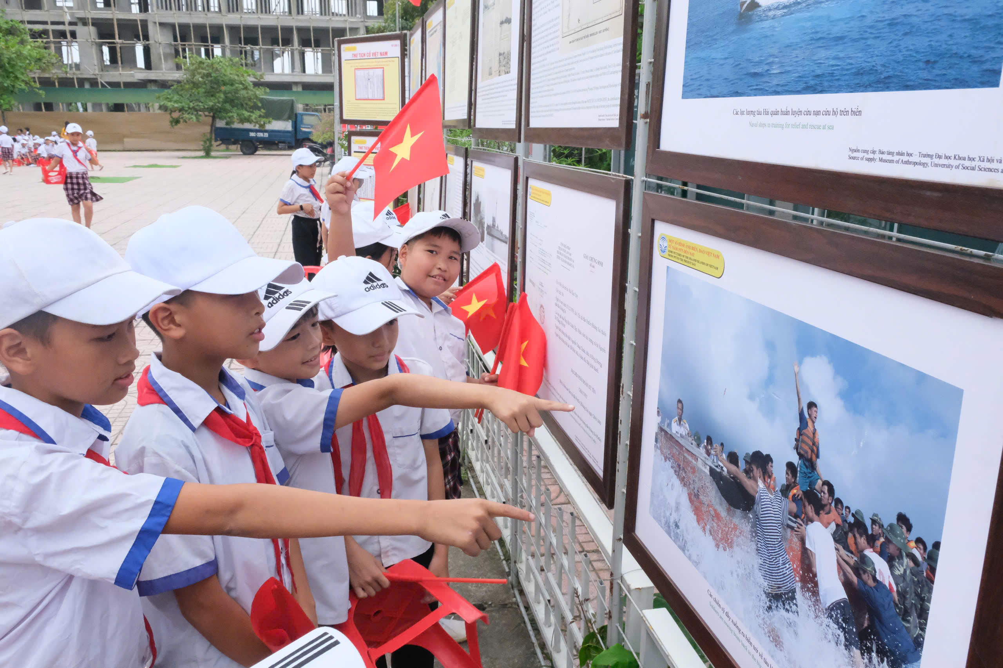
The red pioneer scarf located at (361, 452) has a depth from the camera of 1.82 m.
Between the wooden flag stick located at (434, 579) and the point at (744, 9), the one that comes first in depth is the point at (744, 9).
The z-distance from the camera to the white baseball cap located at (205, 255) is 1.47 m.
Going straight from the point at (789, 519) to the wooden flag stick located at (434, 579) covers 0.63 m.
The z-distance from the camera to the point at (783, 479) is 1.18 m.
From the red pioneer scarf located at (361, 452) to the white baseball cap located at (205, 255) it is 0.50 m.
Measured in 3D, the distance from the point at (744, 9) to the point at (736, 151) is 0.16 m.
